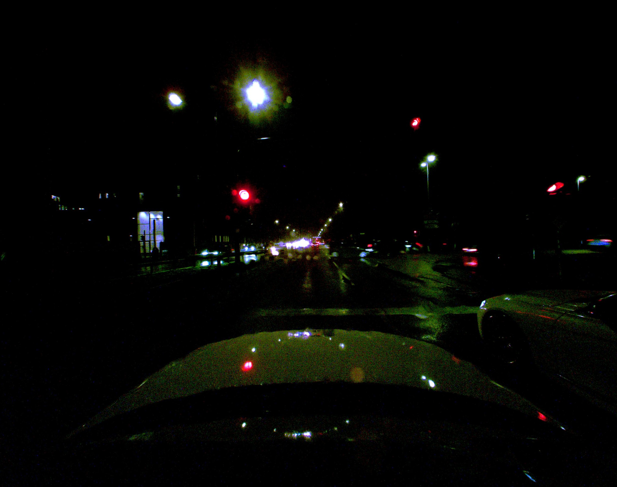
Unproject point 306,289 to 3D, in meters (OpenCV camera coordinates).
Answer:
(-0.22, 1.56, 7.75)

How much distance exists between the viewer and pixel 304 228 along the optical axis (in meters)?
42.4

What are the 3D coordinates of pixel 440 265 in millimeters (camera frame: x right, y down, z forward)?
(7711, 1402, 14008)

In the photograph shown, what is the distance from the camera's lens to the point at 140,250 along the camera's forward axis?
32351 mm

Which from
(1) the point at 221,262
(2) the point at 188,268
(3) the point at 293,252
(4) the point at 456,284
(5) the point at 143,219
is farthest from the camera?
(3) the point at 293,252

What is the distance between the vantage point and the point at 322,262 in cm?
1795

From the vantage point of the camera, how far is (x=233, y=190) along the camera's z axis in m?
8.81

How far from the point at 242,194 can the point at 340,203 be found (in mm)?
45908

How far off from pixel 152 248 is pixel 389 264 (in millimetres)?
28042

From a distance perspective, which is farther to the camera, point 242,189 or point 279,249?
point 279,249

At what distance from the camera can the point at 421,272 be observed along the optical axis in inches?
432

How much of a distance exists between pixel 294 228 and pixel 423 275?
1322 inches

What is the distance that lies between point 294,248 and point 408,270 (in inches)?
1250

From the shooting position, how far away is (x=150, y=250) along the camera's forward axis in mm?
28396

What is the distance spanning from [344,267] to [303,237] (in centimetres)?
2868

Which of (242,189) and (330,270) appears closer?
(242,189)

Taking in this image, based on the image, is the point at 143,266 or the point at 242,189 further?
the point at 143,266

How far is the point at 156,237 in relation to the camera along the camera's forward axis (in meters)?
28.6

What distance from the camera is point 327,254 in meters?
22.6

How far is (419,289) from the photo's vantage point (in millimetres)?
7302

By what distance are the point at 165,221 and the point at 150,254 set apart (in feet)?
55.1

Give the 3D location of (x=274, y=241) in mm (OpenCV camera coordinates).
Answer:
(-5428, -85, 32472)

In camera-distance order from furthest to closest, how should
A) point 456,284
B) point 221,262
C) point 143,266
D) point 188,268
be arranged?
1. point 221,262
2. point 188,268
3. point 143,266
4. point 456,284
